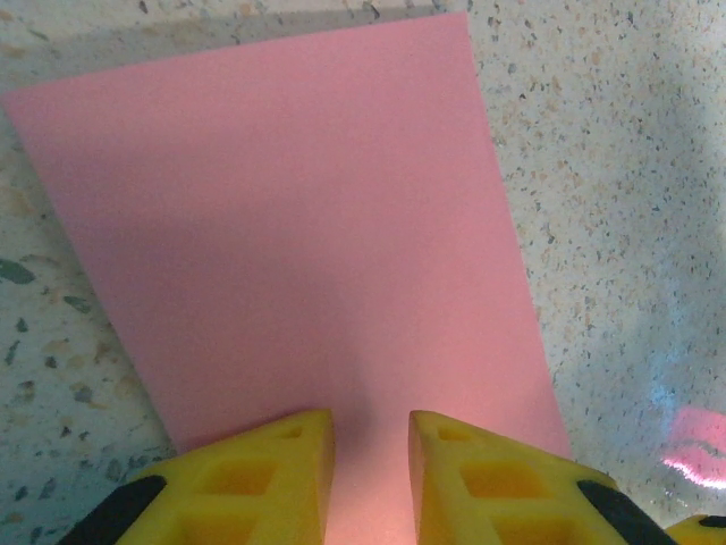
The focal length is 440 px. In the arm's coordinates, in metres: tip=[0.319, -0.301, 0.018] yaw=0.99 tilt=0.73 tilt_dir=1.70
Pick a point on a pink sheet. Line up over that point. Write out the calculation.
Pink sheet: pixel (284, 212)
Where the gripper would land: (353, 425)
Gap right in the image ~ -0.017 m
Gap up in the image ~ 0.046 m
Image right, in the arm's axes = (cos(yaw), sin(yaw)) = (cos(0.99), sin(0.99)) = (0.549, 0.836)
Image up, in the arm's axes = (-sin(yaw), cos(yaw)) = (-0.836, 0.549)
Move = gap right * image right + gap up * image up = -0.017 * (0.549, 0.836) + 0.046 * (-0.836, 0.549) = (-0.048, 0.011) m
Target = tip + move = (0.319, -0.301) + (-0.048, 0.011) = (0.271, -0.290) m
Length of the move = sqrt((-0.048)**2 + 0.011**2) = 0.049 m
Lined up before the move (within 0.02 m)? 0.049 >= 0.02, so no
